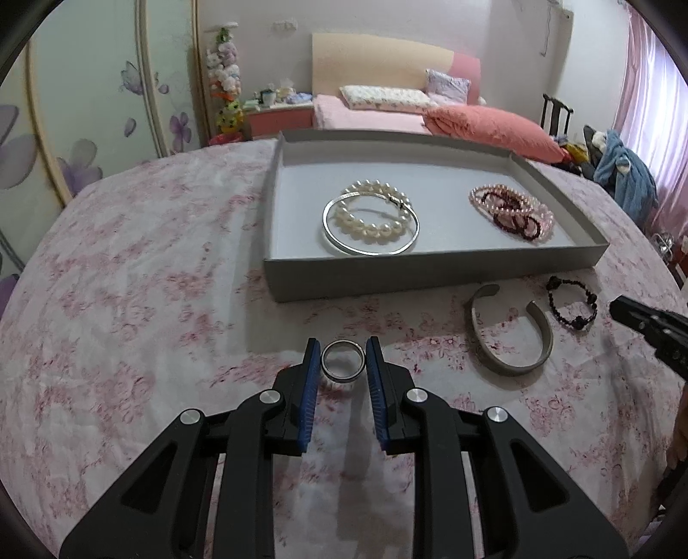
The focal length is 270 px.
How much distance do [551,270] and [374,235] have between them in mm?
158

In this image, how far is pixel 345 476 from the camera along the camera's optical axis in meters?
0.094

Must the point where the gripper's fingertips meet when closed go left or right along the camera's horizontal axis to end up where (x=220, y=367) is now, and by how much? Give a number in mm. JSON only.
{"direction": "left", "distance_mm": 65}

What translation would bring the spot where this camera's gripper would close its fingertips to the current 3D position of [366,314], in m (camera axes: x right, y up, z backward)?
(0.014, 0.014, -0.021)

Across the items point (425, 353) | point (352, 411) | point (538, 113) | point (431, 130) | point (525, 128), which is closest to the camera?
point (352, 411)

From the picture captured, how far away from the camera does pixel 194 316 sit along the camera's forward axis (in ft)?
0.470

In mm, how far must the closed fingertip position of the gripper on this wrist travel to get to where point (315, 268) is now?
43

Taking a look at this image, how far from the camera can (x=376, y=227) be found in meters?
0.190

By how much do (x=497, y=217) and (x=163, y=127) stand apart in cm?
161.7

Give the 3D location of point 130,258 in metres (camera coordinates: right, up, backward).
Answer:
(-0.182, 0.018, -0.173)

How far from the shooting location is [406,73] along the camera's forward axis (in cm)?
163.0

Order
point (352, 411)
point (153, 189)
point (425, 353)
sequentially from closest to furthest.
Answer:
point (352, 411)
point (425, 353)
point (153, 189)

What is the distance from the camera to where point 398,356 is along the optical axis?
0.444ft

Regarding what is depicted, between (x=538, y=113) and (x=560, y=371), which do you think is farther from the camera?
(x=538, y=113)

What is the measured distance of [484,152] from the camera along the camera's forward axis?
0.303 metres

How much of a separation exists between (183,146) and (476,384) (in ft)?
6.275

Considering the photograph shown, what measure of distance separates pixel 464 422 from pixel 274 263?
108 millimetres

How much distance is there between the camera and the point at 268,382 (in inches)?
4.80

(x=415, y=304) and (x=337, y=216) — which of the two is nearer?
(x=415, y=304)

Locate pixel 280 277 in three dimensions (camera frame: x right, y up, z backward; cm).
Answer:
(-3.3, 0.1, -13.6)

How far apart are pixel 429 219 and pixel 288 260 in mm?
140

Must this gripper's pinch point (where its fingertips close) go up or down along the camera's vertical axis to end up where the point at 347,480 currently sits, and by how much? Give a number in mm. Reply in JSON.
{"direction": "down", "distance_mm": 54}

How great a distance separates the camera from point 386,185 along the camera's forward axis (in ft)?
0.756

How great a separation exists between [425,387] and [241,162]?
301mm

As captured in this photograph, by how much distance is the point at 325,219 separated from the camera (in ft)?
0.644

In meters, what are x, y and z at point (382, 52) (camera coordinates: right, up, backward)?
(0.302, 1.772, -1.491)

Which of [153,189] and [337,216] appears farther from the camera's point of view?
[153,189]
